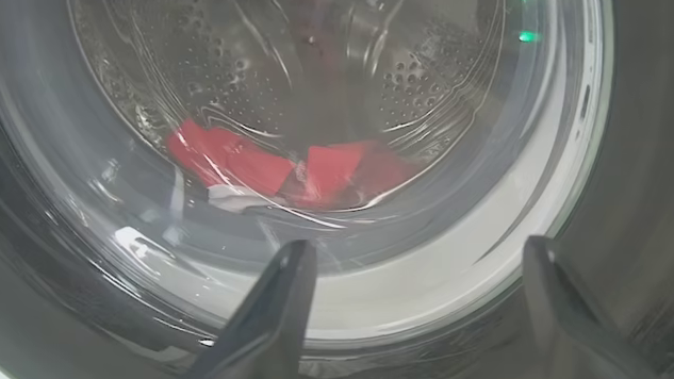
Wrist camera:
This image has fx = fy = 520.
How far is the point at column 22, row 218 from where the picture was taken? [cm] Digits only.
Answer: 32.0
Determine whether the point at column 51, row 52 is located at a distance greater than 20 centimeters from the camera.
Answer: Yes.
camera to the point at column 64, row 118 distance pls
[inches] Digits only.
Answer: 13.0
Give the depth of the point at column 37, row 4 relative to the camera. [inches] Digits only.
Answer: 11.8
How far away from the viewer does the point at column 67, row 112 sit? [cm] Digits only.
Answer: 33.1
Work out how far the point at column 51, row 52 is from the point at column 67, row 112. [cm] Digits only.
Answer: 3.6
